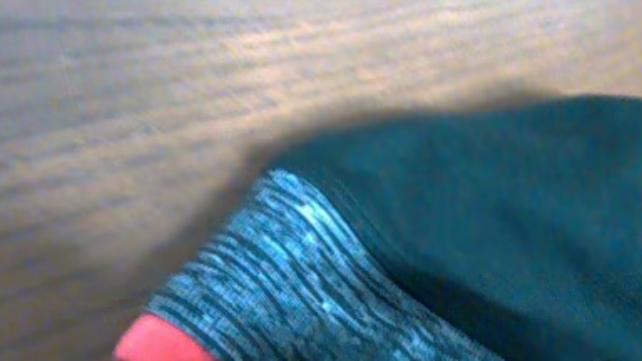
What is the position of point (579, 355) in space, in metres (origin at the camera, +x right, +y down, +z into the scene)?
(0.062, 0.042, 0.123)

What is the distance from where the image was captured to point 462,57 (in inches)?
7.11

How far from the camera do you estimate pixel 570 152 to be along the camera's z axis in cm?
15.3

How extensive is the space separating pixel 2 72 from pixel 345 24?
0.090 metres

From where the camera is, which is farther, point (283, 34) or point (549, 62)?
point (549, 62)

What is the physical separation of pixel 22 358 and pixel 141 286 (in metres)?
0.023

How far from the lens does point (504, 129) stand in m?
0.157

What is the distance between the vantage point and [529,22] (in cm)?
20.6

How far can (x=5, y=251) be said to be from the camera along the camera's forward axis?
106mm

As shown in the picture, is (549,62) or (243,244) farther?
(549,62)

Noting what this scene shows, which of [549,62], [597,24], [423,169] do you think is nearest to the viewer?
[423,169]

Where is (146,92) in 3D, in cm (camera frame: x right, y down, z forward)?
(-4.0, -2.0, 13.1)

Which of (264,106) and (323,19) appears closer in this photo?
(264,106)

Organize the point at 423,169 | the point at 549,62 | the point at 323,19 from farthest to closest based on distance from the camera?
1. the point at 549,62
2. the point at 323,19
3. the point at 423,169

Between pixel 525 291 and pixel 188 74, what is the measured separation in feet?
0.323

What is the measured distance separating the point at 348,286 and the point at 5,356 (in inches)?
2.52

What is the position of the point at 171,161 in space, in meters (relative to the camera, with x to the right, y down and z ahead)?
(-0.033, -0.004, 0.126)

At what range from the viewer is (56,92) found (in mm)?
123

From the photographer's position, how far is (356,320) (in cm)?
11.7

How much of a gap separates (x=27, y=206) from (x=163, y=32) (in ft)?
0.177

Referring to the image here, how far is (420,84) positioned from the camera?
0.167m

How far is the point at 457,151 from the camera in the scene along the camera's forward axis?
146 mm

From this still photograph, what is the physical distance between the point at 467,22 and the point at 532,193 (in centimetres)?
7.7
